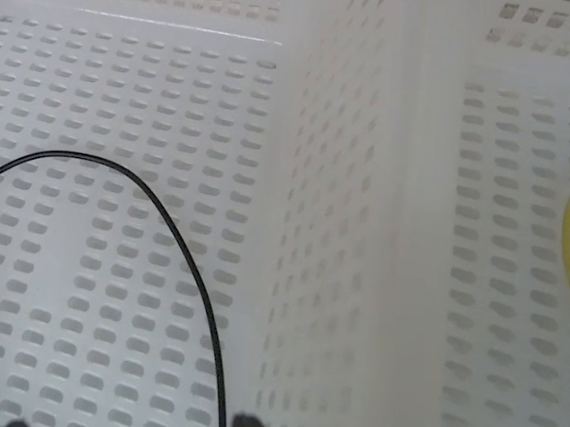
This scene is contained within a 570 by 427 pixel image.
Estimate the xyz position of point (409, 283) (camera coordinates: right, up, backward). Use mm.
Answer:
(29, -16, -161)

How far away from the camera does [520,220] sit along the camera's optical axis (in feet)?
0.95

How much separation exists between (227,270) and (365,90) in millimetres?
100

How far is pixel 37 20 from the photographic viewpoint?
0.959ft

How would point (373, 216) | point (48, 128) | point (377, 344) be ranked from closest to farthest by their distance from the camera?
point (377, 344)
point (373, 216)
point (48, 128)

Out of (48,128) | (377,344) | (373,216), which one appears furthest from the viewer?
(48,128)

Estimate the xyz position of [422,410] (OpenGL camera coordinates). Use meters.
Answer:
(0.029, -0.042, -0.151)

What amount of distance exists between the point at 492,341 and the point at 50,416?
0.19 metres

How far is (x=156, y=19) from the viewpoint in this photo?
0.30 m

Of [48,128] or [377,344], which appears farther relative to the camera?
[48,128]

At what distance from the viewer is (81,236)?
0.838ft

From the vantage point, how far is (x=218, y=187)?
0.900 ft

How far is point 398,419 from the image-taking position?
149mm

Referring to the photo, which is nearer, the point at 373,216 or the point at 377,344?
the point at 377,344

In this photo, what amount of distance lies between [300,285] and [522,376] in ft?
0.33

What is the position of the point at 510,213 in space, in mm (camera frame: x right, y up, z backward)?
(95, 3, -289)

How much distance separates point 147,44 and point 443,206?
193 millimetres

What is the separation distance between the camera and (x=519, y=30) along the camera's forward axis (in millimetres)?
300

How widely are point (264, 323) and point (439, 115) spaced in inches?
4.40

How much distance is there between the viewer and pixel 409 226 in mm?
167

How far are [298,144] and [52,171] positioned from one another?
12.3 centimetres

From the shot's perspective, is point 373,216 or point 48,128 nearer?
point 373,216

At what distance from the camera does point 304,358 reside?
0.655ft
